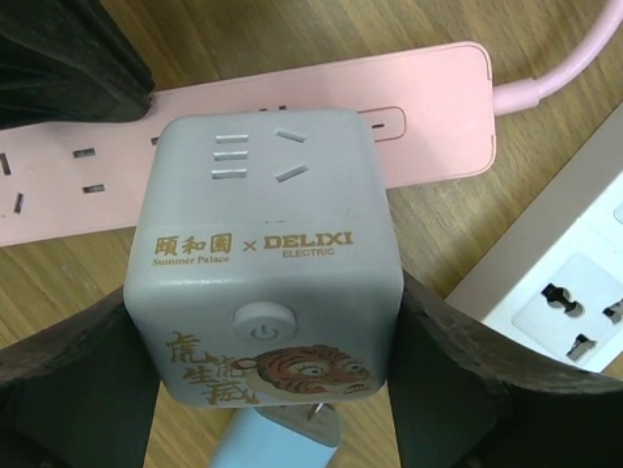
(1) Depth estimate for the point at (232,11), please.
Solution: 0.181 m
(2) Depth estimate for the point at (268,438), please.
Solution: 0.206 m
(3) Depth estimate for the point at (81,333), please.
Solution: 0.092 m
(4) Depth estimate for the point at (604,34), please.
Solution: 0.162 m
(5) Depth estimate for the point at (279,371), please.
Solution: 0.122 m
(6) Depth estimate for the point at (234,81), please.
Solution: 0.163 m
